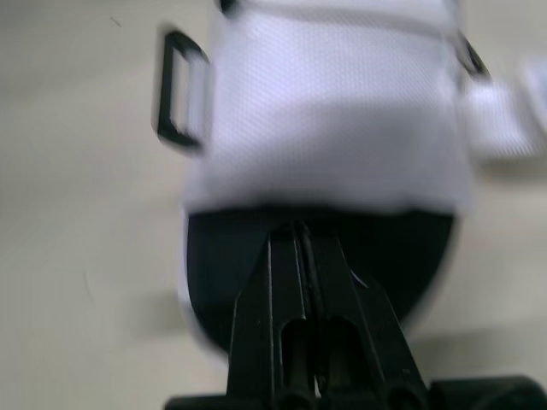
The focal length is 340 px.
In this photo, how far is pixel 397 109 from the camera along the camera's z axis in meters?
0.089

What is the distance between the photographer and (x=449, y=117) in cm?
9.8

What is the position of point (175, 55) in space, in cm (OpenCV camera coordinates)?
(-3.4, -5.1, 11.1)

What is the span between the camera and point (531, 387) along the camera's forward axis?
0.047m

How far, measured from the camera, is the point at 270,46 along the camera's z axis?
88 millimetres

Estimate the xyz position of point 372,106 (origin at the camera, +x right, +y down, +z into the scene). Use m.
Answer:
(0.025, -0.027, 0.087)

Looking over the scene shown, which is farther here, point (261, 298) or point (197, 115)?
point (197, 115)

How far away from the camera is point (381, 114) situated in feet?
0.288

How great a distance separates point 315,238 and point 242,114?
0.126 feet

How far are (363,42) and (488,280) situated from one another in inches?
3.53

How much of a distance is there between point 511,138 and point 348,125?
75 millimetres

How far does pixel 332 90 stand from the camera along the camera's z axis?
85 millimetres

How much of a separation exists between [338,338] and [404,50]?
0.078 meters

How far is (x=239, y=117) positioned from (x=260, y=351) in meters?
0.059

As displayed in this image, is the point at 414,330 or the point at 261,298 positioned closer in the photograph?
the point at 261,298

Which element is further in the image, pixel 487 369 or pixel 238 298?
pixel 487 369

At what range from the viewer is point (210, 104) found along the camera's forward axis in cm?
9.7

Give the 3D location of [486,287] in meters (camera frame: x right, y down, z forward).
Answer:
(0.073, 0.028, 0.113)

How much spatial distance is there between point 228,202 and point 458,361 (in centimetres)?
8.9

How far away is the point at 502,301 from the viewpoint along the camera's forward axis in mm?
112

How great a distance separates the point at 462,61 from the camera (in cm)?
13.7
